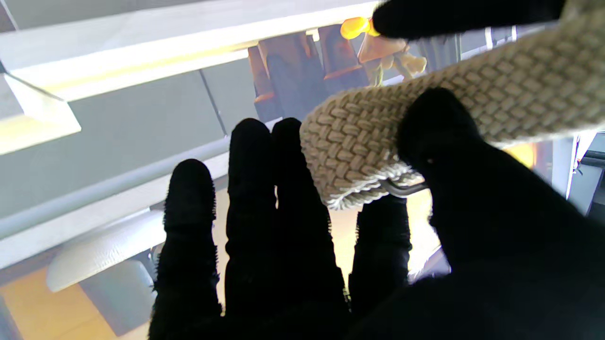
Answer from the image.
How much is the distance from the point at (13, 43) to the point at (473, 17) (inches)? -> Just about 14 inches.
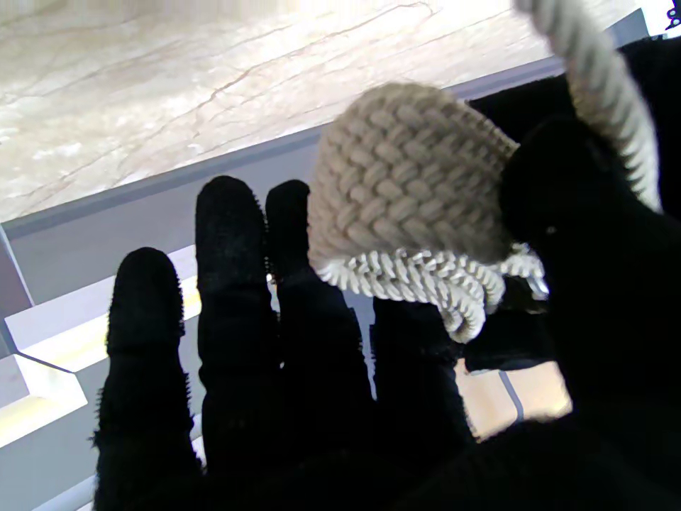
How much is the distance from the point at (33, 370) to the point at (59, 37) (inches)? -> Just about 11 inches.
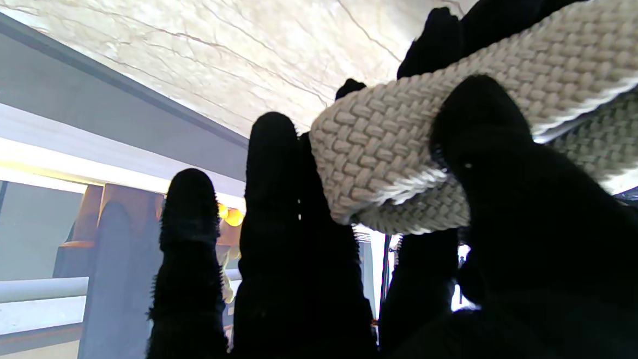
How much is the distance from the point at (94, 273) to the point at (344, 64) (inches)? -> Just about 13 inches.
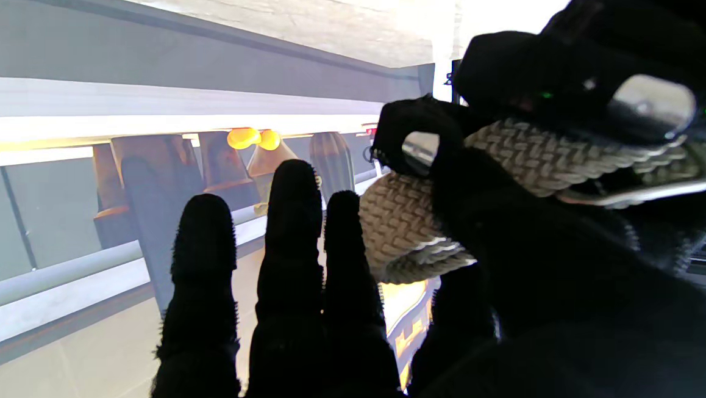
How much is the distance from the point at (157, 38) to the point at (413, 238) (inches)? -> Just about 16 inches.
